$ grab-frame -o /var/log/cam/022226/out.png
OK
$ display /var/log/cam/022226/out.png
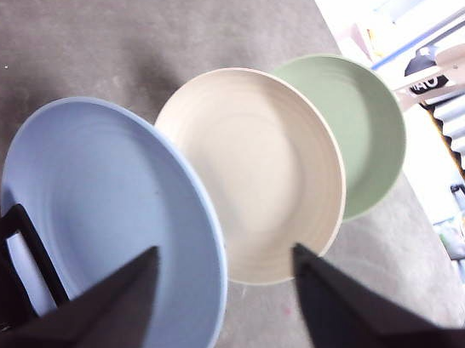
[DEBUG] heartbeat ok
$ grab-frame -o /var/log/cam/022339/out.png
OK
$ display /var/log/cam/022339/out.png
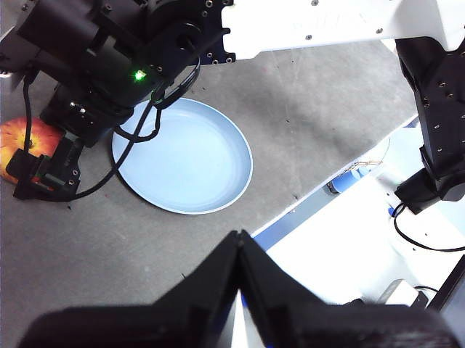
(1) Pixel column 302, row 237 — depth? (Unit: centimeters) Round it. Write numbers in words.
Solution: forty-nine centimetres
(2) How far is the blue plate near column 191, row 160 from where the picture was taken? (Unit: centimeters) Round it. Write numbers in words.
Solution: forty-eight centimetres
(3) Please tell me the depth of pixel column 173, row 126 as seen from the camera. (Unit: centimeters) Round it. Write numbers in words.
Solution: fifty centimetres
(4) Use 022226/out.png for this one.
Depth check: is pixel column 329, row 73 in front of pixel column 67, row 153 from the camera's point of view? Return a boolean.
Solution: false
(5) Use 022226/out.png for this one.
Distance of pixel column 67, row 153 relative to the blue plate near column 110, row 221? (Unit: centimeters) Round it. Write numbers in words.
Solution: six centimetres
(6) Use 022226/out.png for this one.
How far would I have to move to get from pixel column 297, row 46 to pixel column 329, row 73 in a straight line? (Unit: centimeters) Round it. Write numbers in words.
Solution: thirty-one centimetres
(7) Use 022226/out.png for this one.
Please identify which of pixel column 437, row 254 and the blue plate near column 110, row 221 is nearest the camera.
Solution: the blue plate near column 110, row 221
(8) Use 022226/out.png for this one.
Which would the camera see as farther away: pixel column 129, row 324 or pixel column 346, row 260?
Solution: pixel column 346, row 260
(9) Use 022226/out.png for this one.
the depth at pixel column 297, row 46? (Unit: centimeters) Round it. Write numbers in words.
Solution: seventy-three centimetres
